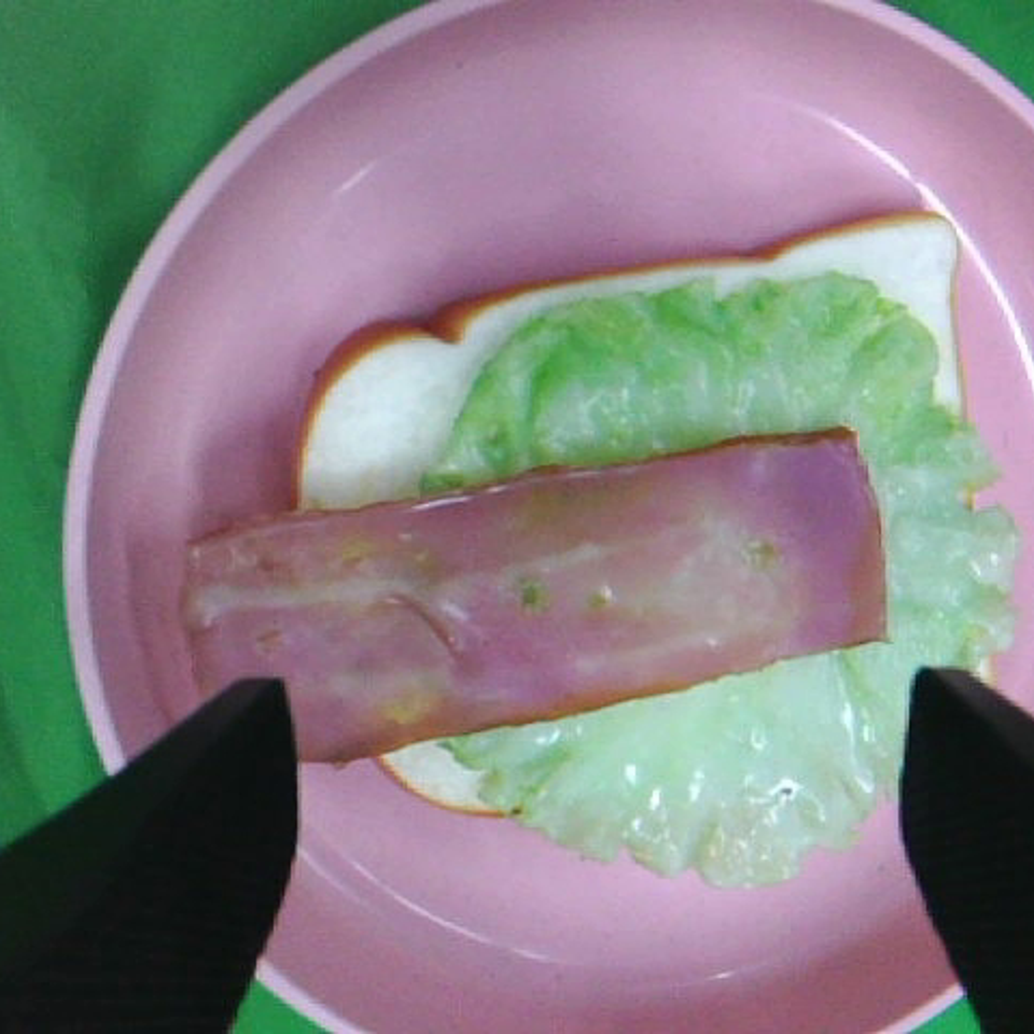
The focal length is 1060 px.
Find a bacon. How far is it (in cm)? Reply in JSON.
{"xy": [554, 591], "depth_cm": 18.4}
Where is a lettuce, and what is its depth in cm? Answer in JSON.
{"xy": [722, 776], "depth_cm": 20.4}
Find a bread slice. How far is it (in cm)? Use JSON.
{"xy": [393, 388], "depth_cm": 18.8}
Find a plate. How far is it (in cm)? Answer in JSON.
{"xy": [487, 145], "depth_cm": 19.7}
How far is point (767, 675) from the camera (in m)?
0.201
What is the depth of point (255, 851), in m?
0.106
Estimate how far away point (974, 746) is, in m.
0.102
